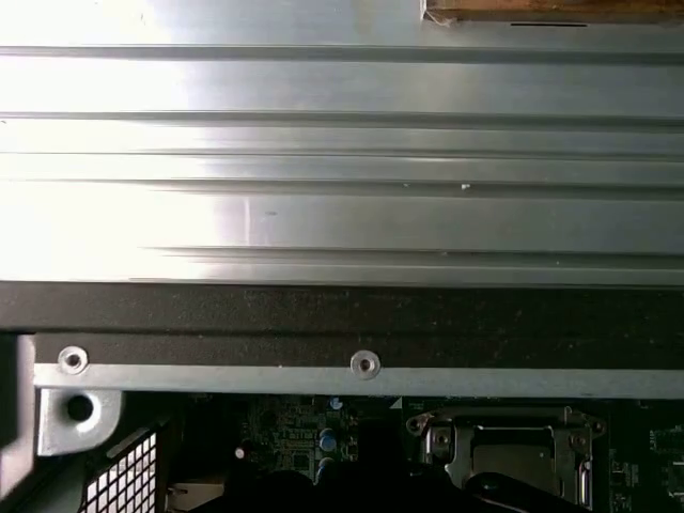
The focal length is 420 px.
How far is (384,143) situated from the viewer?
0.248m

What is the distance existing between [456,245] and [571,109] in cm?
10.6

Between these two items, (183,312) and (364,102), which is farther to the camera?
(364,102)

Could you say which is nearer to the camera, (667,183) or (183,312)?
(183,312)

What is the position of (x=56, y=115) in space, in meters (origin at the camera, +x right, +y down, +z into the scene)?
(-0.169, -0.086, 0.246)

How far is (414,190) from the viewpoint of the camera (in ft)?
0.813

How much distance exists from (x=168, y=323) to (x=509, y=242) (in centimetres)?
21.9

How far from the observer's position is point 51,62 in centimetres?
24.6

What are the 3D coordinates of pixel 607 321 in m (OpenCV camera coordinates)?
(0.044, 0.010, 0.070)

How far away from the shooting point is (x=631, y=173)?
24.7cm

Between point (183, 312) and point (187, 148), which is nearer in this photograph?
point (183, 312)

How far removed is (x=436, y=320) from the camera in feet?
0.231

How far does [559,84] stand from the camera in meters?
0.249

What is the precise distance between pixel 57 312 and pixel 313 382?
0.046 meters

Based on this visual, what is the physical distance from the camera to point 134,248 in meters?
0.247

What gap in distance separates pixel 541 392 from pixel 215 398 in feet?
0.611

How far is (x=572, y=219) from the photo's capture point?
0.812 ft

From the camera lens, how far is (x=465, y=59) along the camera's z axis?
0.248 m

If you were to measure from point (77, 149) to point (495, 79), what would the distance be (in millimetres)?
250

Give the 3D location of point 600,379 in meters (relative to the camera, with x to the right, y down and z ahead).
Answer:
(0.042, 0.019, 0.069)

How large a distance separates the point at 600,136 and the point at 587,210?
0.146ft
